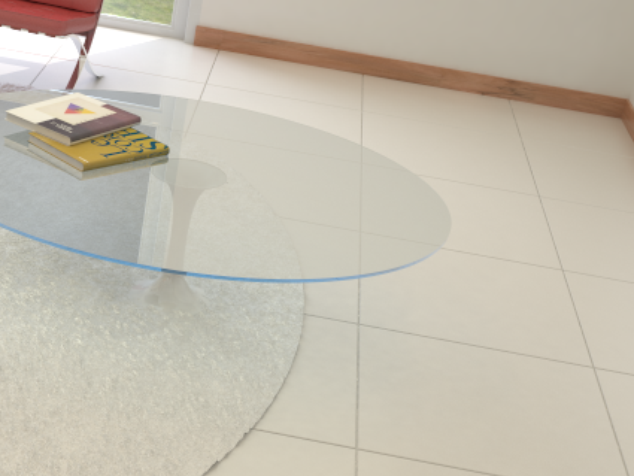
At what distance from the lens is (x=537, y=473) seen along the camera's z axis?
11.1ft

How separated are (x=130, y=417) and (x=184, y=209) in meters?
0.58

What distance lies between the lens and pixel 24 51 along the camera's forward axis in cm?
586

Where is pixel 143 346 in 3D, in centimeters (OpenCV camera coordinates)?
(-47, 30, 358)

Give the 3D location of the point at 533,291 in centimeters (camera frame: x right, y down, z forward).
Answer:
(70, 18, 443)

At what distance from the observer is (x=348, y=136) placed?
18.2 feet

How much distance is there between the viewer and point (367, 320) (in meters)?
4.01

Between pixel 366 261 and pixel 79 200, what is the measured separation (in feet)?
2.49

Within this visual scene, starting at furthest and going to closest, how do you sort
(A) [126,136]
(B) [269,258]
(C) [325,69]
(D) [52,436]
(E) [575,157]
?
(C) [325,69] > (E) [575,157] > (A) [126,136] > (B) [269,258] > (D) [52,436]

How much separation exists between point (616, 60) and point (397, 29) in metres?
1.02

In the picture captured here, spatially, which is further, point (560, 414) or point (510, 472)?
point (560, 414)

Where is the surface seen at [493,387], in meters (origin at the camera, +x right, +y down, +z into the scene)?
(0.49, 0.42, 3.77)

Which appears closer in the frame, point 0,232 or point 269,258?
point 269,258

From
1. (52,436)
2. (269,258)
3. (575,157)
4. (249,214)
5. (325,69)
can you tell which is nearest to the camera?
(52,436)

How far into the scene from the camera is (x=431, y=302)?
4214 mm

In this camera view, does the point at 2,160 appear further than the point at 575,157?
No

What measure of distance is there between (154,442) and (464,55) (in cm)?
367

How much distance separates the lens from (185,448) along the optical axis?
10.4 ft

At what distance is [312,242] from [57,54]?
2.84 metres

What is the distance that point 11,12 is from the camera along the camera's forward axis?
4.95 m

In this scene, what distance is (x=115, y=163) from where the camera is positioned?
3678mm

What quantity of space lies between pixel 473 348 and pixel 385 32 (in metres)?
2.73

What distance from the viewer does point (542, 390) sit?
3.81 m
